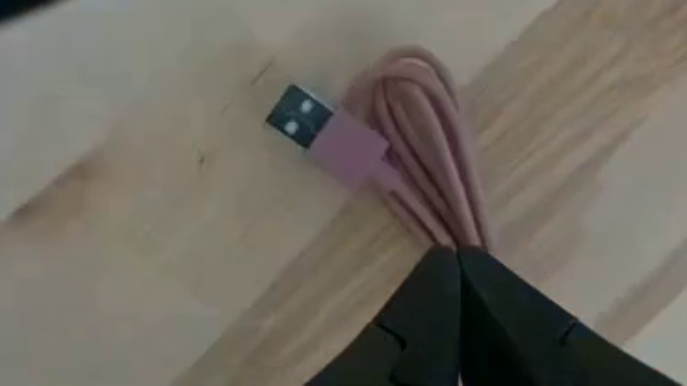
**Question:** What depth would a depth sensor at the camera report for the point at [574, 25]?
**Answer:** Approximately 6.4 inches

**Question:** Which of the point at [533, 164] or the point at [257, 32] is the shorter distance from the camera?
**Answer:** The point at [257, 32]

**Question:** 10 inches — is the point at [448, 201] closer than that to the camera?
**Answer:** Yes

**Question:** Camera distance of the point at [634, 58]?
**Answer:** Approximately 6.6 inches

**Question:** Tell me the distance between the point at [52, 264] and the point at [257, 32].
**Answer:** Approximately 2.9 inches

